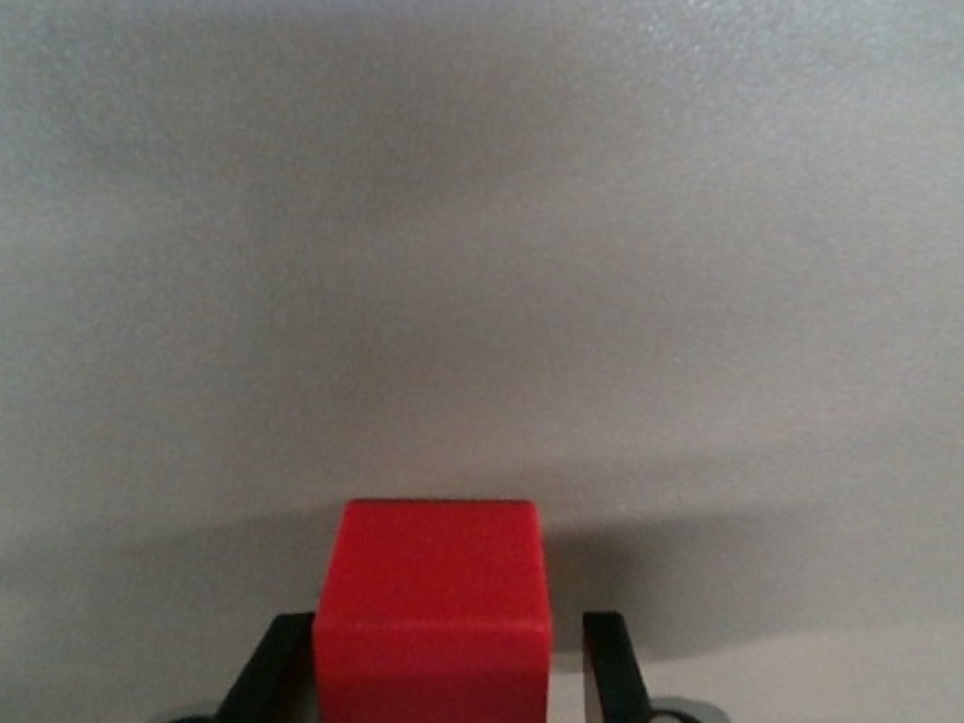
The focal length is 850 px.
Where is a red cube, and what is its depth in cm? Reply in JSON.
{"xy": [434, 651], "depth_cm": 12.6}
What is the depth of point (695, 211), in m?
0.132
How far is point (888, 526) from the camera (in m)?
0.154
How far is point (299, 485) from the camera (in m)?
0.148
